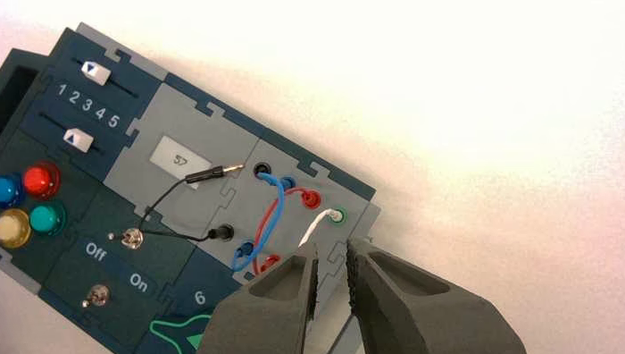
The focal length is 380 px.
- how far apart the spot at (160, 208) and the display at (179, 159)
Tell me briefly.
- 0.043 metres
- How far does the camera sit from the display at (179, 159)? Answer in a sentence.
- It's about 0.308 metres away.
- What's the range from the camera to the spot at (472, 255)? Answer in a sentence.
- I'd say 0.351 metres.
